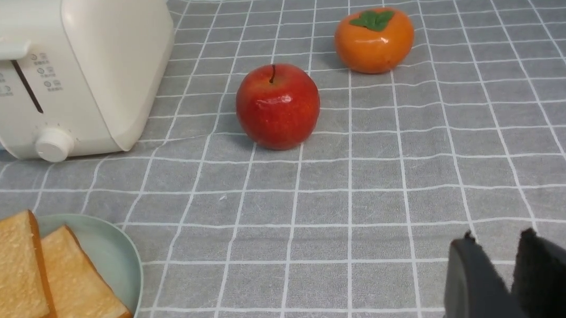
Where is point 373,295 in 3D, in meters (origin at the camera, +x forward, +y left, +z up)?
(0.356, -0.068, -0.103)

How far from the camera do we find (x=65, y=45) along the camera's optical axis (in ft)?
1.34

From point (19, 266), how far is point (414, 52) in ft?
1.57

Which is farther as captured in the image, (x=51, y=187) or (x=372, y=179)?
(x=51, y=187)

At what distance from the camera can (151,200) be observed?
0.46 m

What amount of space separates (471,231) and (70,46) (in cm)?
36.4

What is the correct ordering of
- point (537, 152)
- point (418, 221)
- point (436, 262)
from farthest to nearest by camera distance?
point (537, 152), point (418, 221), point (436, 262)

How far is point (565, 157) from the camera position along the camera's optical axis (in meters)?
0.43

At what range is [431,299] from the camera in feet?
1.13

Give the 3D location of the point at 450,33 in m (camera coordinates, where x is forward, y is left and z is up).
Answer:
(0.617, -0.220, 0.165)

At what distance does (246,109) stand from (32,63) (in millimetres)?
184

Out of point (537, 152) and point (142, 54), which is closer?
point (537, 152)

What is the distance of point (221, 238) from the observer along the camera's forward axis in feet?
1.36

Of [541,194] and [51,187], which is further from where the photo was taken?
[51,187]

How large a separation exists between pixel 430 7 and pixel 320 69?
0.21m

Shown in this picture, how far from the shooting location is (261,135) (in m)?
0.46

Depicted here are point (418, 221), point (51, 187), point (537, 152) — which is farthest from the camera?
point (51, 187)

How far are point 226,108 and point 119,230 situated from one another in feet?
0.67

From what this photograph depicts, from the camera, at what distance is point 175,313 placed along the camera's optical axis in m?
0.37

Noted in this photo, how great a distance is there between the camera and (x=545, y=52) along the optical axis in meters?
0.56

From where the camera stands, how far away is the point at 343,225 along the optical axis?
1.342 ft

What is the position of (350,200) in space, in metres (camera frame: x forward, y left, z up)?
(0.429, -0.061, -0.038)
